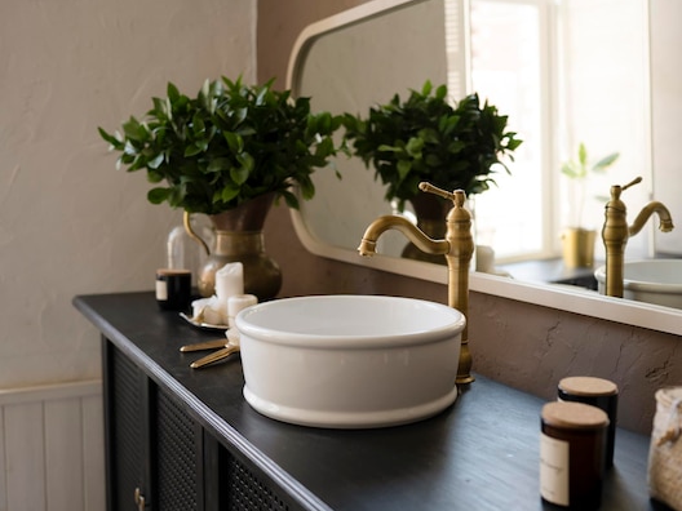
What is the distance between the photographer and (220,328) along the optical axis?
1.68 metres

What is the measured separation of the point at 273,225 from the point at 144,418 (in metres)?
0.77

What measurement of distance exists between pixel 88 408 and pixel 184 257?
50 cm

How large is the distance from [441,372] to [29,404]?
1451 mm

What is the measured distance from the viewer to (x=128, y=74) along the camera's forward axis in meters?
2.28

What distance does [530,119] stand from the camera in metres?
1.37

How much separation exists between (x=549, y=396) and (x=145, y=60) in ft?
4.86

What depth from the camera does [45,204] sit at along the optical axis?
2.21 metres

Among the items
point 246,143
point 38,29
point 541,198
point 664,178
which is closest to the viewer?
point 664,178

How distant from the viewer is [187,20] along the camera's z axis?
92.4 inches

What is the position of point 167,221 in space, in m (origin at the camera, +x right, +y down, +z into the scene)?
(-0.48, -0.09, 2.37)

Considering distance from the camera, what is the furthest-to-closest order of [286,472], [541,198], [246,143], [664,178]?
[246,143] > [541,198] > [664,178] > [286,472]

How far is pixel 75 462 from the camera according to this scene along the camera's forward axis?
229 centimetres

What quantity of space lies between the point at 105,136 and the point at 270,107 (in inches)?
15.1

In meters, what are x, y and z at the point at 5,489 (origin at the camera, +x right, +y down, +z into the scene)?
(-0.86, 0.60, 2.22)

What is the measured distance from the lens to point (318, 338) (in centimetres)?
108

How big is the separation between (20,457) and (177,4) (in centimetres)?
127

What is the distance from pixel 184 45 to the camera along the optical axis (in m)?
2.35

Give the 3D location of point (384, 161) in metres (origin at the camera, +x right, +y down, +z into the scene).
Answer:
(0.09, -0.19, 1.77)

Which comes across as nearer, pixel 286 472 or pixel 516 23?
pixel 286 472

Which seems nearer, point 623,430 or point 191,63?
point 623,430

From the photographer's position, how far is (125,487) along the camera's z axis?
80.3 inches

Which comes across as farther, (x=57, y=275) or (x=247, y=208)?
(x=57, y=275)
